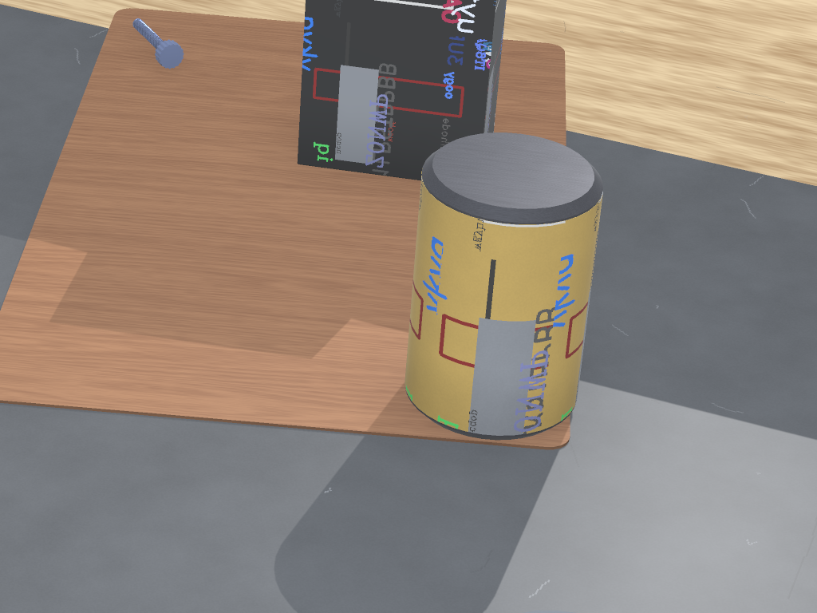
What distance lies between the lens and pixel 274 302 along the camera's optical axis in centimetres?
107.9

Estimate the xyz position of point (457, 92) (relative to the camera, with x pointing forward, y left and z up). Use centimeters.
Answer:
(116.2, -2.4, 10.4)

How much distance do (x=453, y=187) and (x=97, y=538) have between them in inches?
7.73

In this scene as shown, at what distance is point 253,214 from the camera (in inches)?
45.22

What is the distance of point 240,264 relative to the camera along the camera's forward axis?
110.7 centimetres

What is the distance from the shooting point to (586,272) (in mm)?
972

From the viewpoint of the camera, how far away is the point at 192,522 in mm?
935

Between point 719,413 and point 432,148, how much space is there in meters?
0.230

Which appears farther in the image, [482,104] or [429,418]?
[482,104]

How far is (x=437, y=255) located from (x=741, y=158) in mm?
659

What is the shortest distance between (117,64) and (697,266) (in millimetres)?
345

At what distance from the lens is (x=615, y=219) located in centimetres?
117.2

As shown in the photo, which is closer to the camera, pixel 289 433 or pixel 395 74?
pixel 289 433

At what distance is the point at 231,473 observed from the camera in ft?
3.166

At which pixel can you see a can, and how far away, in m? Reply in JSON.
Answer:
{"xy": [502, 284], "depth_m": 0.953}

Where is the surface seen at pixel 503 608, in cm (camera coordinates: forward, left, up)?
(90.2, -3.6, -11.4)

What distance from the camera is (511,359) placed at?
3.188 feet
